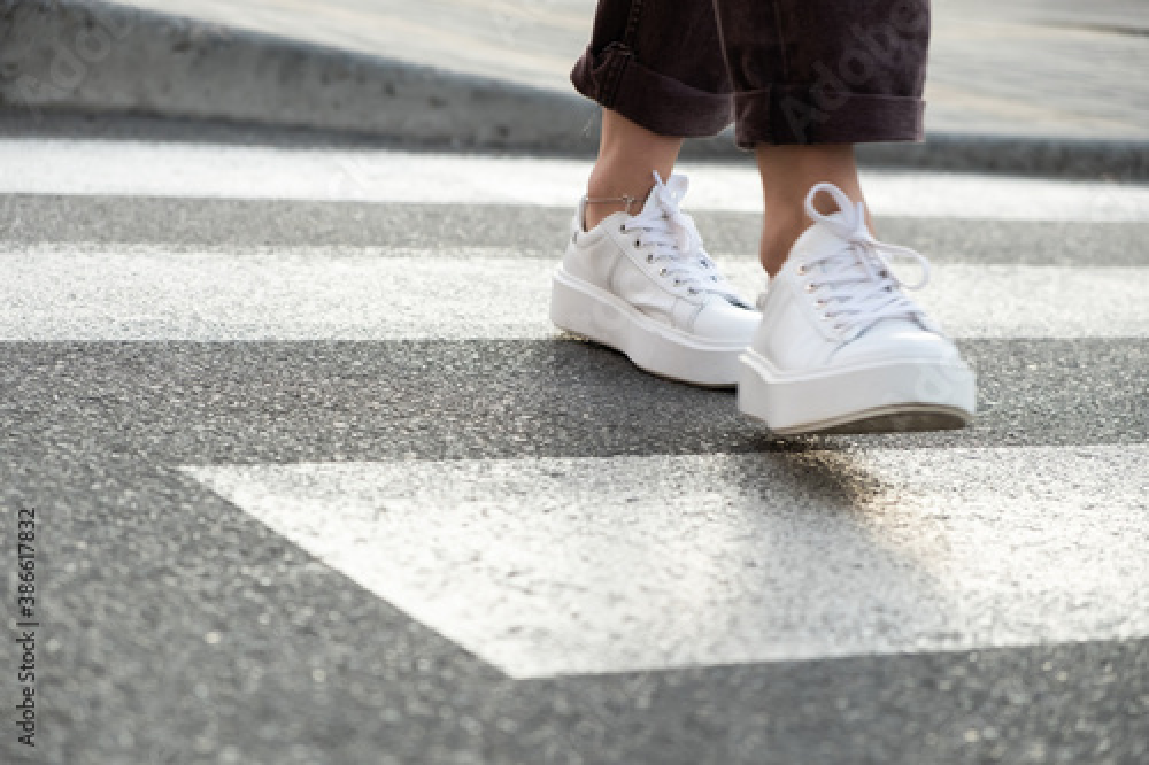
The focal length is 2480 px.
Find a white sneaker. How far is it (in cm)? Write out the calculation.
Location: (849, 341)
Endpoints: (793, 246), (904, 428)
Size in the image = √((904 − 793)² + (428 − 246)²) = 213 px
True size ≈ 14.6 cm
Distance from the camera = focal length × true size ÷ size in the image = 2480 × 14.6 ÷ 213 = 170.0 cm
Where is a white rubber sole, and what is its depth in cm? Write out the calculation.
Location: (858, 396)
Endpoints: (738, 396), (975, 396)
Size in the image = 975 − 738 = 237 px
True size ≈ 15.9 cm
Distance from the camera = focal length × true size ÷ size in the image = 2480 × 15.9 ÷ 237 = 166.4 cm
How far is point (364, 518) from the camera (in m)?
1.540
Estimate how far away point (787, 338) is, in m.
1.740
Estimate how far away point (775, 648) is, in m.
1.402
